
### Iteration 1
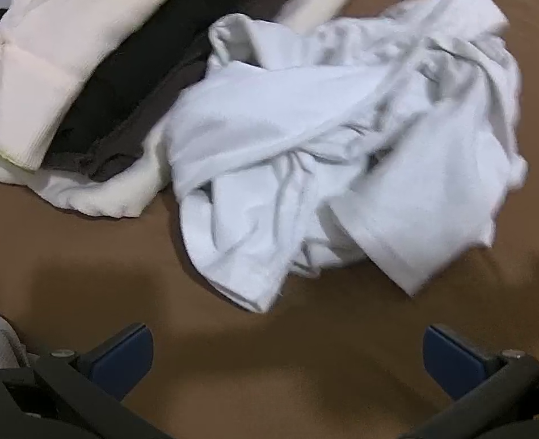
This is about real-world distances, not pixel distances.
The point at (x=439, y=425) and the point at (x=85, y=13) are 11.8 inches apart.
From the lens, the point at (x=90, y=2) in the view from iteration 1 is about 9.9 inches away.

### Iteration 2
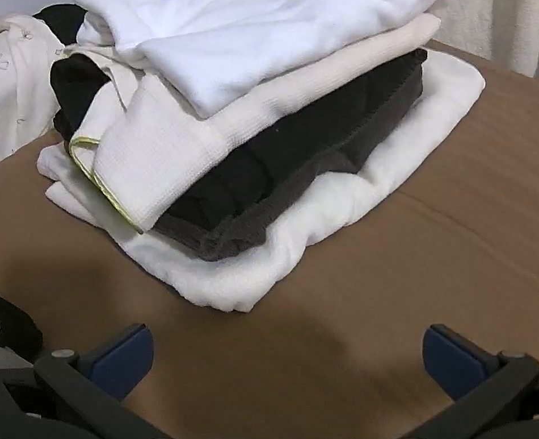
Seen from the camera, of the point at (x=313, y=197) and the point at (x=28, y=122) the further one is the point at (x=28, y=122).
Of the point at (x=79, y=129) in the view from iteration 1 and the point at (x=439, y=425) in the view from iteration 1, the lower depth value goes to the point at (x=439, y=425) in the view from iteration 1.
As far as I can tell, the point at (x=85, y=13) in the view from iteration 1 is 9.7 inches from the camera.
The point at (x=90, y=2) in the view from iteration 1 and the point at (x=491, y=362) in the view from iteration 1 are 12.2 inches apart.
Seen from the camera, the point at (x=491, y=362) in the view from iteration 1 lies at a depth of 3.7 inches.
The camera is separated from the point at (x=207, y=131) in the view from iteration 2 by 10.6 inches.
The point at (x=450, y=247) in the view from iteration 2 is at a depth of 12.9 inches.
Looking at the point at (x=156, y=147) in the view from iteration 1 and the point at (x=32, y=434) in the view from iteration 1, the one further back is the point at (x=156, y=147) in the view from iteration 1.
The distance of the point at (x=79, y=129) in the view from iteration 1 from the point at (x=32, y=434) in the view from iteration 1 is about 8.9 inches.
